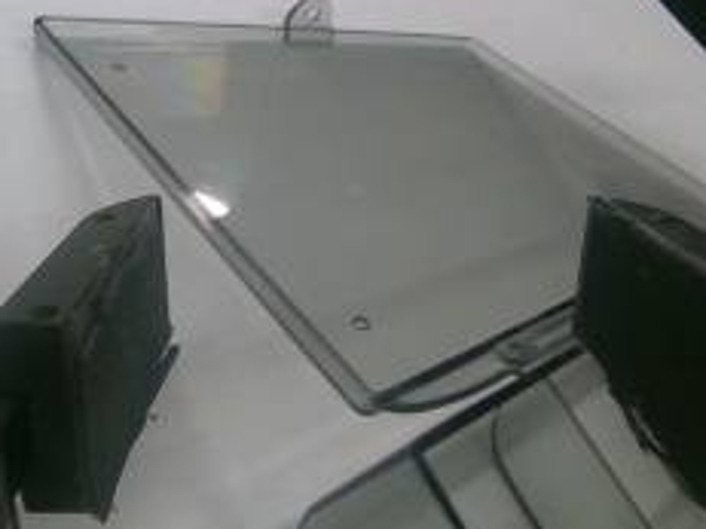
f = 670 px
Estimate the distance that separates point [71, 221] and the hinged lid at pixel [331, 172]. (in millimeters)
75 mm
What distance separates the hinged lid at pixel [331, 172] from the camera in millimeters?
184 mm
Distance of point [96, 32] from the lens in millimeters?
165 mm
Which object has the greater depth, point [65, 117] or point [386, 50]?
Point [386, 50]
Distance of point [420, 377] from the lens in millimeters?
102 mm
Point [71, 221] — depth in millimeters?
132 mm
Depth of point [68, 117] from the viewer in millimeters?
146 mm
